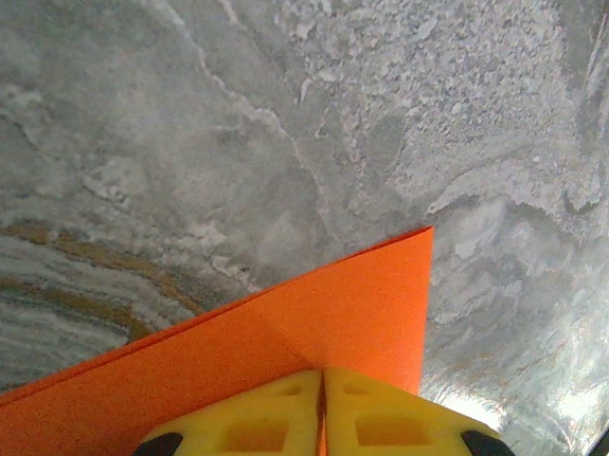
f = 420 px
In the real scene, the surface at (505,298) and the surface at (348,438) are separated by 10.3 cm, point to point.
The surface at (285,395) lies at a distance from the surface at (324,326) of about 1.6 cm.
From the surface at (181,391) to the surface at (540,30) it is 11.8 cm.
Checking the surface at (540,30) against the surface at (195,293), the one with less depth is the surface at (195,293).
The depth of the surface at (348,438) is 6.2 cm.
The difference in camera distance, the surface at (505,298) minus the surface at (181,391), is 7.3 cm.
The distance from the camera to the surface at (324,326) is 8.6 cm.
